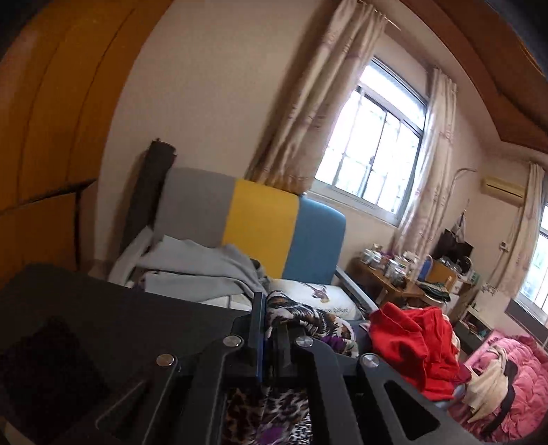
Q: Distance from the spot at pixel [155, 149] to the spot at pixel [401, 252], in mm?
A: 2043 millimetres
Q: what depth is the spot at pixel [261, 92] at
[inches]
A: Somewhere near 46.2 inches.
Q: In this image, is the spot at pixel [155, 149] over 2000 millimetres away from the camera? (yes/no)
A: No.
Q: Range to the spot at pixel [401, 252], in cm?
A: 171.0 centimetres or so.
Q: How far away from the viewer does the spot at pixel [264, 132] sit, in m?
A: That's 1.258 metres.
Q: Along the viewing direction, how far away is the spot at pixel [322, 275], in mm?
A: Around 1304 millimetres.
